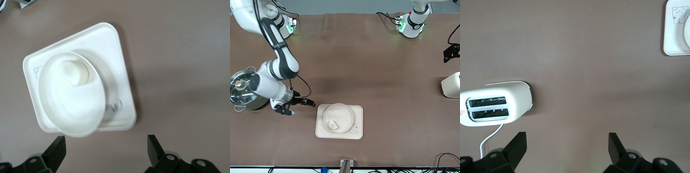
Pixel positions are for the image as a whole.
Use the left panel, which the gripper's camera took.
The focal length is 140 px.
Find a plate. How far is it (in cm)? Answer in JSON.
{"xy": [72, 108], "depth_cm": 36.1}
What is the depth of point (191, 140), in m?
0.26
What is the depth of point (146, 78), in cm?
27.1
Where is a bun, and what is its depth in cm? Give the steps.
Pixel: (74, 72)
Opposite edges: (64, 61), (85, 82)
Size in pixels = √((85 − 64)² + (82 − 61)²) = 30 px
True size ≈ 6.5 cm
Distance from the camera = focal length × true size / size in pixels = 140 × 6.5 / 30 = 30.3 cm
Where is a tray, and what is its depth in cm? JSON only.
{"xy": [111, 47], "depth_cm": 28.7}
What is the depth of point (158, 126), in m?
0.28
